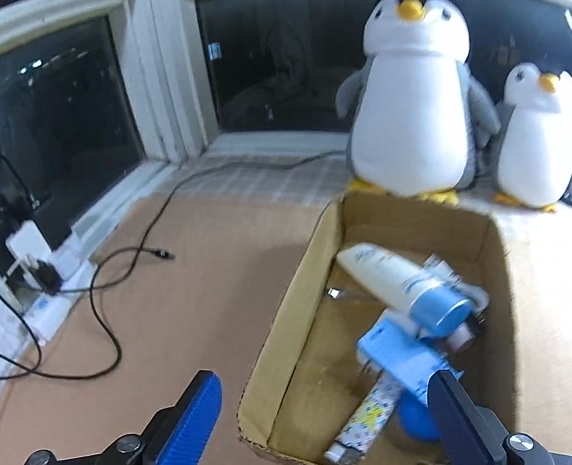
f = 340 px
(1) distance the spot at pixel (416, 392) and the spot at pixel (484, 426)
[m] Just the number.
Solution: 0.152
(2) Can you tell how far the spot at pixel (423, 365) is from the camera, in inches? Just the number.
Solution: 8.5
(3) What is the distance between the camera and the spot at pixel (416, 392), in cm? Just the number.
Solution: 20.0
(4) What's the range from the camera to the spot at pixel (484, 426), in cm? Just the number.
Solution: 6.6
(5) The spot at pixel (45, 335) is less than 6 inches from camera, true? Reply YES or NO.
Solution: NO
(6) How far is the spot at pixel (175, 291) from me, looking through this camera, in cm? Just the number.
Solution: 35.5
